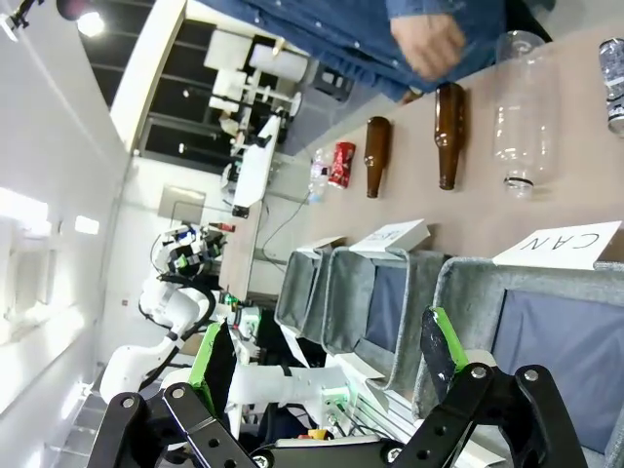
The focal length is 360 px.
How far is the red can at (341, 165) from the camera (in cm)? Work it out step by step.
Physical size ≈ 11.9 cm
Endpoints: (338, 186), (346, 143)
Size in pixels = √((346 - 338)² + (186 - 143)²) = 44 px
Depth = focal length × physical size / size in pixels = 360 × 11.9 / 44 = 97.4 cm
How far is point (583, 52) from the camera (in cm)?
29.3
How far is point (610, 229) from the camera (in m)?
0.23
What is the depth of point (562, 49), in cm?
32.7
